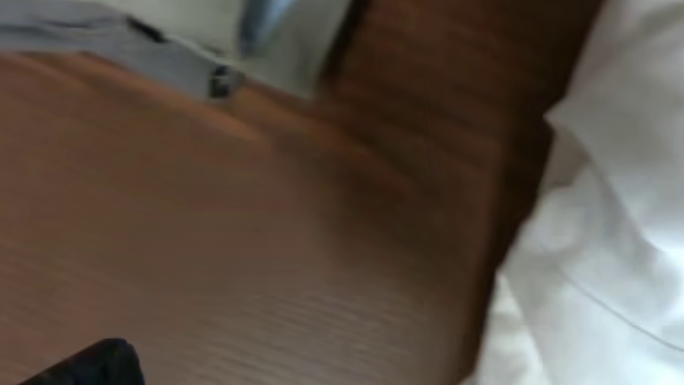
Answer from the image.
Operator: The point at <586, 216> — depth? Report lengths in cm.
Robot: 17.9
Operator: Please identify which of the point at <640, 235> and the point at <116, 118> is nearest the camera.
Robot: point at <640, 235>
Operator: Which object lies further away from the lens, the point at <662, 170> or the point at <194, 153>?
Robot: point at <194, 153>
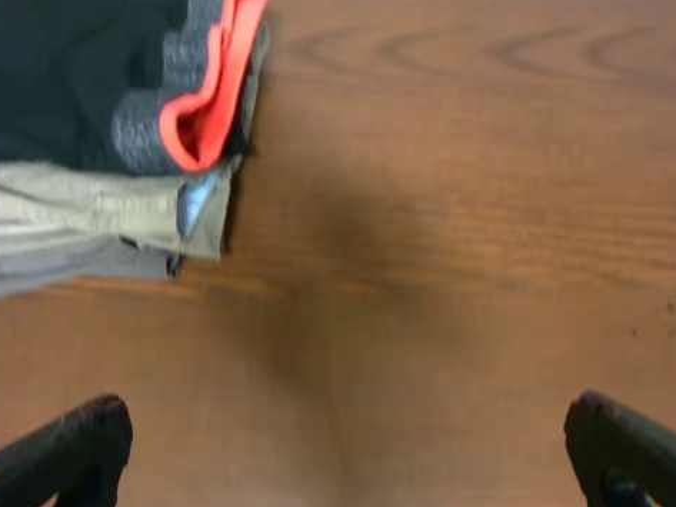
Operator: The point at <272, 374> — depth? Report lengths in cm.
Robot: 32.1
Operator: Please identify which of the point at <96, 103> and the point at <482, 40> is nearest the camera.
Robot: point at <96, 103>
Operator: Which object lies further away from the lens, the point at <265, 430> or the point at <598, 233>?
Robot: point at <598, 233>
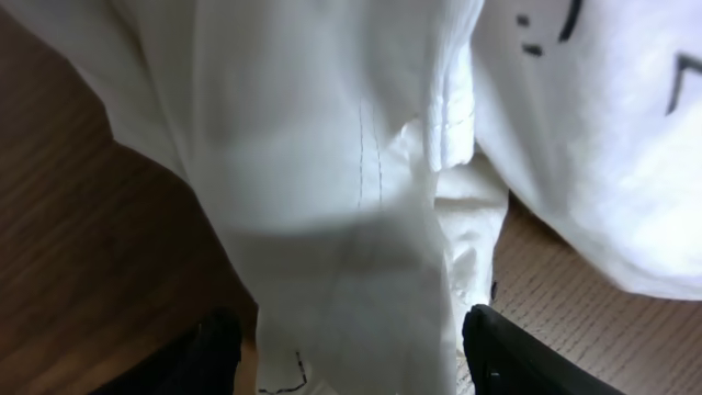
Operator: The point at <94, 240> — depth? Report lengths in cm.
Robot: 14.0
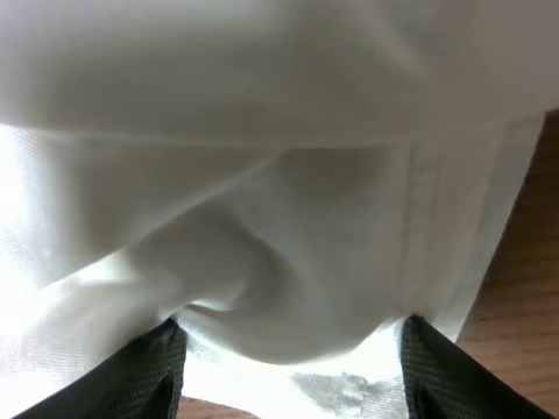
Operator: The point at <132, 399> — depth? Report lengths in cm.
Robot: 6.7
